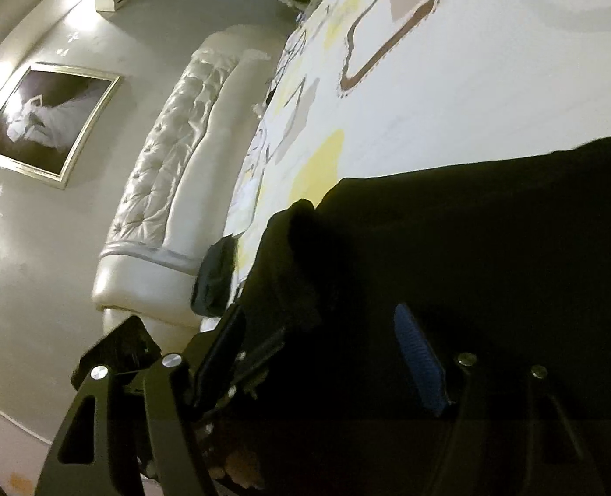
How much distance separates the camera from the headboard at (x=176, y=182) (cm)? Return JSON.
Answer:
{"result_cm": 112.0}
Distance from camera to the surface at (x=131, y=178) minus distance to the surface at (x=531, y=195): what is it (cm)? Return JSON.
Answer:
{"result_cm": 105.2}
What's nearer the camera in this picture, the surface at (x=288, y=28) or the surface at (x=272, y=100)? Return JSON.
Answer:
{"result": "surface at (x=272, y=100)"}
